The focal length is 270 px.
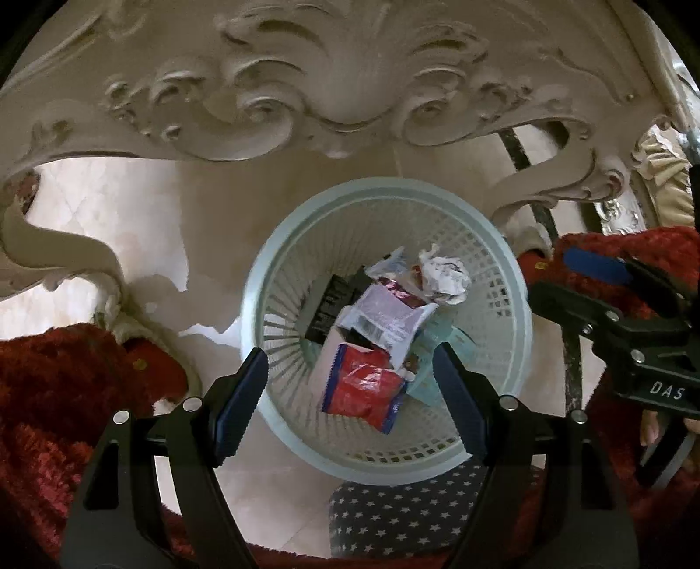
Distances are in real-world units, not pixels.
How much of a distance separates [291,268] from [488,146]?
64.4cm

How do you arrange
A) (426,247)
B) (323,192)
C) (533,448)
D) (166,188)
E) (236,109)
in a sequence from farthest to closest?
(166,188)
(426,247)
(323,192)
(236,109)
(533,448)

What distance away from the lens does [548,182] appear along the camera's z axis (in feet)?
0.95

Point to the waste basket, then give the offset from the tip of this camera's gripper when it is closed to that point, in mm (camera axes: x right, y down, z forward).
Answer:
[280,245], offset (-48, -63, 54)

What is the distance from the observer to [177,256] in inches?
15.25

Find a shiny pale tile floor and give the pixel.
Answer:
(110, 197)

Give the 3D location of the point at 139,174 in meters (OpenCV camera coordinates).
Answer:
(-0.430, -0.226, 0.392)

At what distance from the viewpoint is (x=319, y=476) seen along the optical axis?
1.226 feet

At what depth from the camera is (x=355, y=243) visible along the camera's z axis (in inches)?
10.88

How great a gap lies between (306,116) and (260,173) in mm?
367

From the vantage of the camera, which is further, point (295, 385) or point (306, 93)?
point (295, 385)

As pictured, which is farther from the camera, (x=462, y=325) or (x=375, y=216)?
(x=462, y=325)

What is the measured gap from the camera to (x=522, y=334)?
0.21 meters

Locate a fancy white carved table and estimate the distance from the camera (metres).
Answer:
[306,109], 0.115 metres

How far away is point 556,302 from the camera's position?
0.10 meters

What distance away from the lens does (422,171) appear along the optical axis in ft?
1.66

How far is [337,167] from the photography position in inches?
18.48

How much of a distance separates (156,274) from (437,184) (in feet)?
1.83

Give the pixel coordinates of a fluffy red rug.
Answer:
(53, 385)

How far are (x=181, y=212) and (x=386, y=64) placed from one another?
442 mm

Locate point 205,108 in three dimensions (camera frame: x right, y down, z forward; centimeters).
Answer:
(-7.0, -8.5, 9.6)
